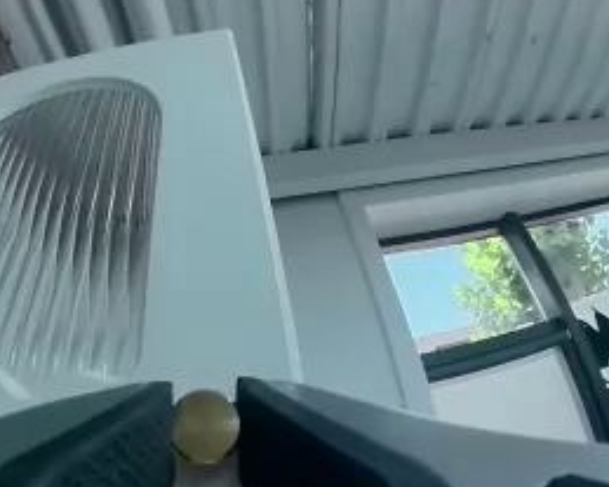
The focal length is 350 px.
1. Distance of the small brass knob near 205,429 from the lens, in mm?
104
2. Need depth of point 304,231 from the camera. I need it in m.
1.596
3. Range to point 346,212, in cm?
165.1
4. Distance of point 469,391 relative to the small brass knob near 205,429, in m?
1.704
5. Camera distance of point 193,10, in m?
1.076
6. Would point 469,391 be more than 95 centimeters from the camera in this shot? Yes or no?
yes
